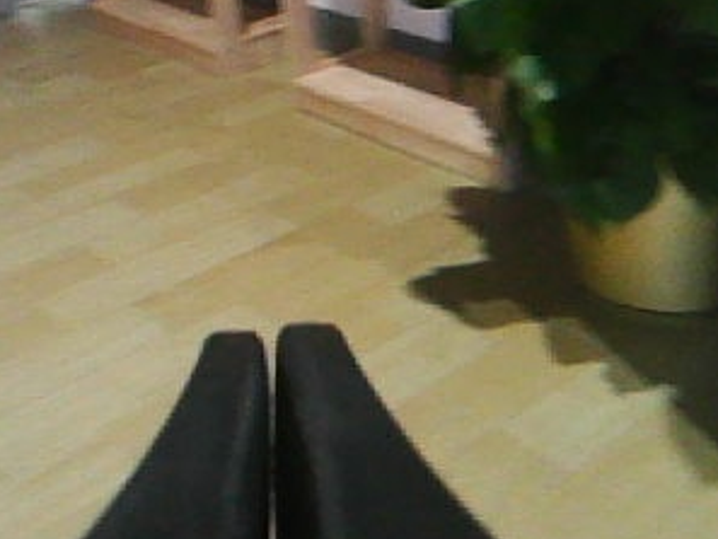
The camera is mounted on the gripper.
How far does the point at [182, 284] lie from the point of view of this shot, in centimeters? 202.8 centimeters.
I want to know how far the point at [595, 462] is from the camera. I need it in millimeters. 1616 millimeters.
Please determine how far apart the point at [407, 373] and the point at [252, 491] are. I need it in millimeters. 1711 millimeters.
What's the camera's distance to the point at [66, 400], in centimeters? 175.9 centimeters.
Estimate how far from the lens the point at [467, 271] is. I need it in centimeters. 203.7 centimeters.
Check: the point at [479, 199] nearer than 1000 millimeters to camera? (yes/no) No.
